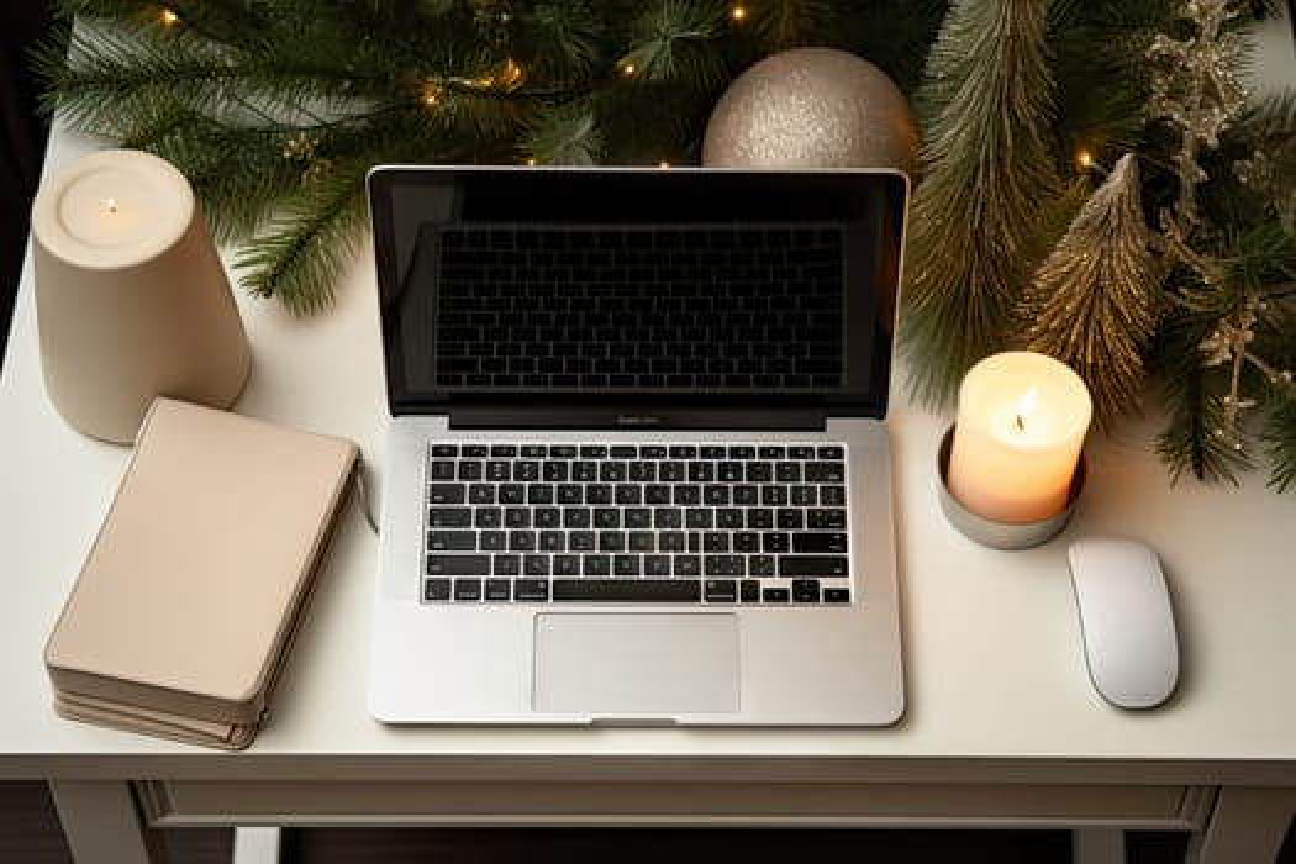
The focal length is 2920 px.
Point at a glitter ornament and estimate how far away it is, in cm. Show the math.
Pixel: (810, 117)
Opposite edges: (712, 117), (912, 114)
Apparent size = sqrt((912 - 712)**2 + (117 - 114)**2) = 200 px
True size ~ 12.6 cm
Distance from the camera = focal length * true size / apparent size = 2920 * 12.6 / 200 = 184.0 cm
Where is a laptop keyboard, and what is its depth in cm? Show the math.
Pixel: (635, 527)
Opposite edges: (428, 527), (847, 522)
Apparent size = sqrt((847 - 428)**2 + (527 - 522)**2) = 419 px
True size ~ 25.9 cm
Distance from the camera = focal length * true size / apparent size = 2920 * 25.9 / 419 = 180.5 cm
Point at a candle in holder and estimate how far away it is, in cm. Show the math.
Pixel: (129, 294)
Opposite edges: (102, 151), (132, 440)
Apparent size = sqrt((132 - 102)**2 + (440 - 151)**2) = 291 px
True size ~ 17.6 cm
Distance from the camera = focal length * true size / apparent size = 2920 * 17.6 / 291 = 176.6 cm
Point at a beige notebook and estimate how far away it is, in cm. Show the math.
Pixel: (198, 576)
Opposite edges: (119, 724), (277, 425)
Apparent size = sqrt((277 - 119)**2 + (724 - 425)**2) = 338 px
True size ~ 20.3 cm
Distance from the camera = focal length * true size / apparent size = 2920 * 20.3 / 338 = 175.4 cm
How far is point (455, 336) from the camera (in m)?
1.810
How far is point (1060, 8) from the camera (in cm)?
186.8
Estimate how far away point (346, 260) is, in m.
1.934
